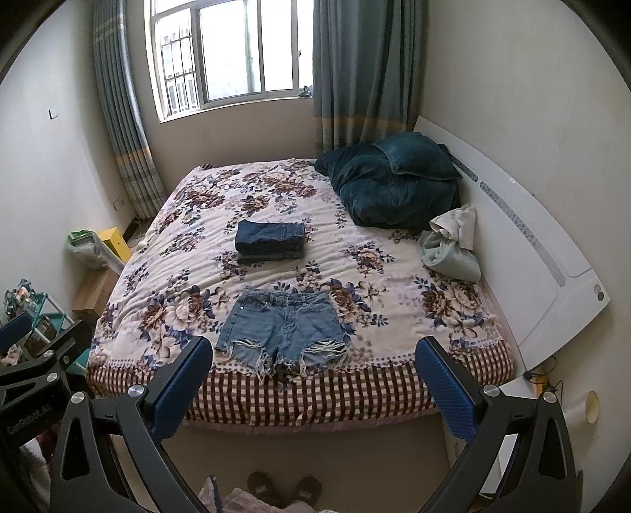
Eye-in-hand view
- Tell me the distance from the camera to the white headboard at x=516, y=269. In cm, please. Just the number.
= 81.9
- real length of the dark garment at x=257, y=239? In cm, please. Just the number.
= 30.7
